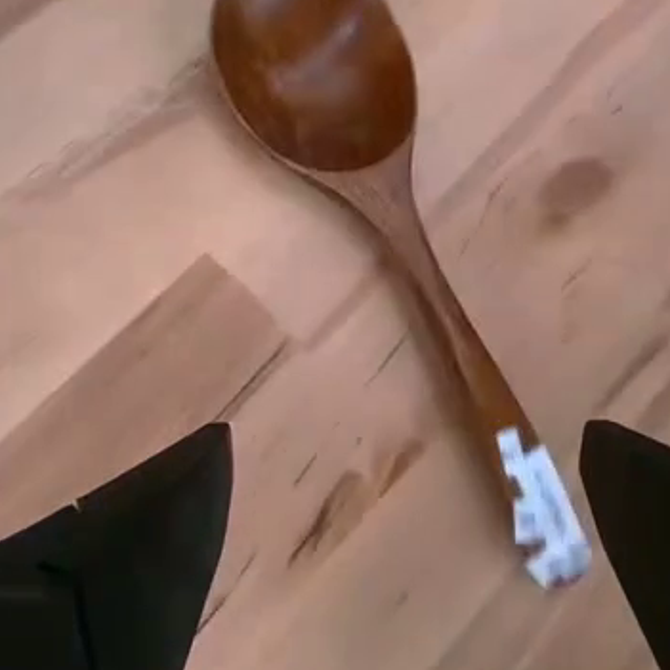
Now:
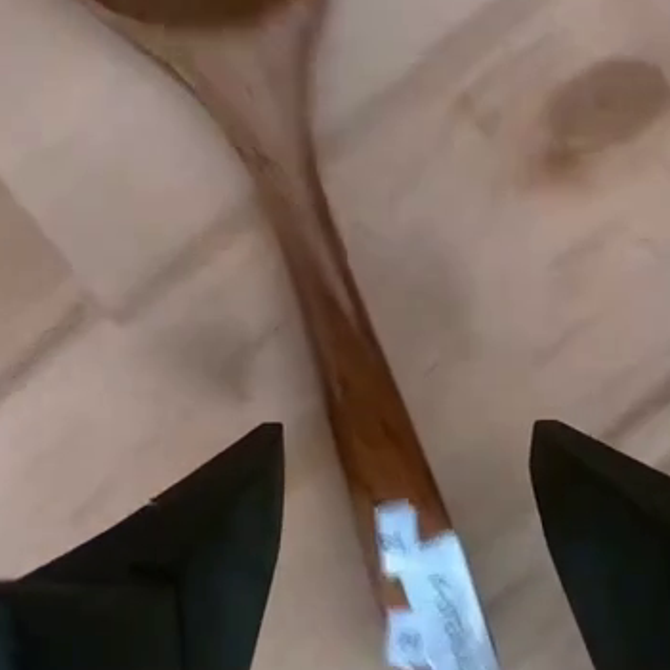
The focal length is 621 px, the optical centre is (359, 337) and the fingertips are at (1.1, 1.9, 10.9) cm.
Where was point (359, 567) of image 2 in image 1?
[484, 484]
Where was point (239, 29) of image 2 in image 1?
[371, 168]
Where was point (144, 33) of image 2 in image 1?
[319, 174]
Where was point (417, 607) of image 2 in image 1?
[529, 496]
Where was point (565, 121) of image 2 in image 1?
[553, 198]
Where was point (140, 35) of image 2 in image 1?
[317, 176]
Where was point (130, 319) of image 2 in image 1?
[315, 348]
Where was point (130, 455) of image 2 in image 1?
[326, 434]
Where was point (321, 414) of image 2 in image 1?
[440, 394]
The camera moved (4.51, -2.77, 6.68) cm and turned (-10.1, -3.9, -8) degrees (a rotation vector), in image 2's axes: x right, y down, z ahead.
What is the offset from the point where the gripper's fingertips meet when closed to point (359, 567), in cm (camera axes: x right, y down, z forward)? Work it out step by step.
In image 1: (484, 484)
Lens distortion: small
Without the rotation = (484, 484) rotated by (10.1, 3.9, 8) degrees = (510, 392)
Shift in y = 392 - 567 = -175 px
Pixels from centre = 392 - 337 = 55 px
Depth = (focal length * move down - pixels from centre * move ahead) / shift = (621 * (-2.77) - 55 * 6.68) / (-175) = (-1720.17 - 367.4) / (-175) = -2087.57 / (-175) = 11.9 cm
Right of the camera = (x - centre x) * depth / focal length = (359 - 359) * 11.9 / 621 = 0.0 cm
Down from the camera = (y - centre y) * depth / focal length = (567 - 337) * 11.9 / 621 = 4.4 cm
Offset = (right, down, depth) - fingertips = (0.0, 4.4, 11.9) - (1.1, 1.9, 10.9) = (-1.1, 2.5, 1.0) cm
Between the fingers? no
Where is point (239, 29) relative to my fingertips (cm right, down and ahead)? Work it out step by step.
In image 1: (371, 168)
Lens distortion: small
Without the rotation = (371, 168) rotated by (10.1, 3.9, 8) degrees = (449, 49)
Shift in x = 449 - 239 = 210 px
Pixels from centre = 449 - 359 = 90 px
Depth = (focal length * move right - pixels from centre * move ahead) / shift = (621 * 4.51 - 90 * 6.68) / 210 = (2800.71 - 601.2) / 210 = 2199.51 / 210 = 10.5 cm
Right of the camera = (x - centre x) * depth / focal length = (239 - 359) * 10.5 / 621 = -2.0 cm
Down from the camera = (y - centre y) * depth / focal length = (29 - 337) * 10.5 / 621 = -5.2 cm
Offset = (right, down, depth) - fingertips = (-2.0, -5.2, 10.5) - (1.1, 1.9, 10.9) = (-3.1, -7.1, -0.4) cm
Between the fingers? no
